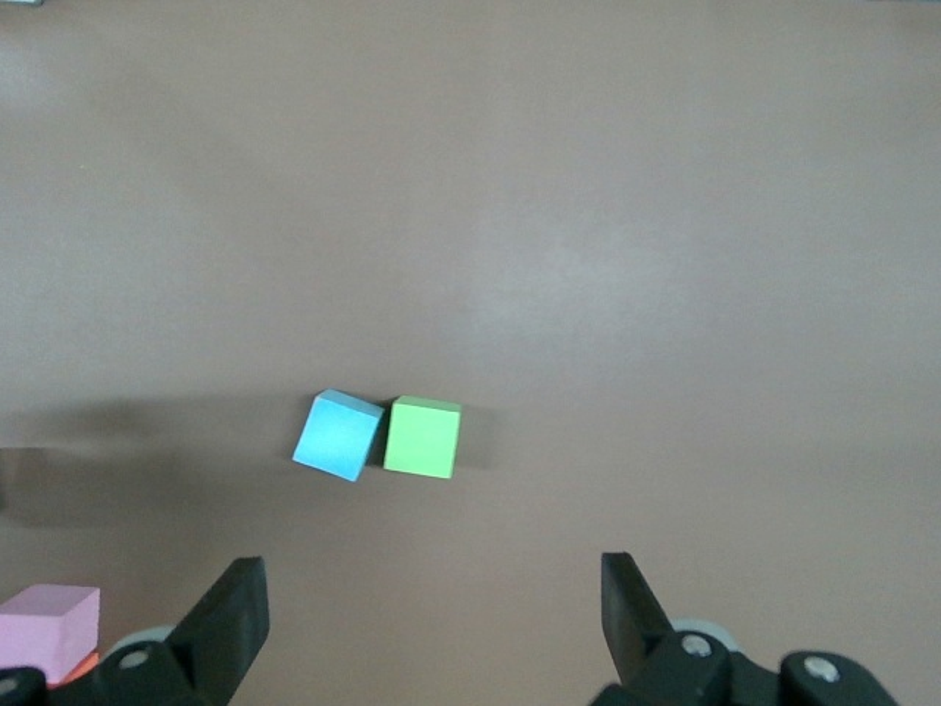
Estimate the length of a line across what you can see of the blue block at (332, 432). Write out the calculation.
Actual span: about 6.0 cm
Endpoints: (306, 422), (370, 446)
Apparent span = sqrt((370 - 306)^2 + (446 - 422)^2) = 68 px
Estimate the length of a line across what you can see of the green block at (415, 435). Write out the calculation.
Actual span: about 6.0 cm
Endpoints: (390, 432), (457, 441)
Apparent span = sqrt((457 - 390)^2 + (441 - 432)^2) = 68 px
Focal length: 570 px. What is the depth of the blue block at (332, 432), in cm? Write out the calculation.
Distance = focal length * actual span / apparent span = 570 * 6.0 / 68 = 50.3 cm
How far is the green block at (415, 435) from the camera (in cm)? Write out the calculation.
Distance = focal length * actual span / apparent span = 570 * 6.0 / 68 = 50.3 cm
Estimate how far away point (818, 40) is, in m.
0.568
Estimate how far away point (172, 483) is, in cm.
55.8
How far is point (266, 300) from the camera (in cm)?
55.5
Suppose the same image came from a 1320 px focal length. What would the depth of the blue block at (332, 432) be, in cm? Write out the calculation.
Distance = focal length * actual span / apparent span = 1320 * 6.0 / 68 = 116.5 cm
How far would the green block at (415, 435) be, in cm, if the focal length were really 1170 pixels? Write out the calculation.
Distance = focal length * actual span / apparent span = 1170 * 6.0 / 68 = 103.2 cm
